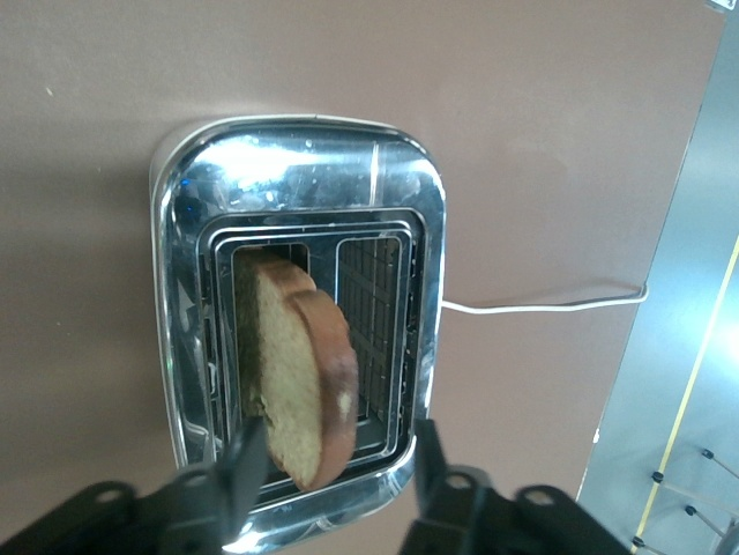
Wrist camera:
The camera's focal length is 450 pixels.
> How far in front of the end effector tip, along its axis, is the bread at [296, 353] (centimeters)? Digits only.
3.9
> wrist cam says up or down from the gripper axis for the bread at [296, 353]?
up
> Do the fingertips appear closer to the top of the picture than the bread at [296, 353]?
no
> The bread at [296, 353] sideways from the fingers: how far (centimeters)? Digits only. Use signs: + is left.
2.3
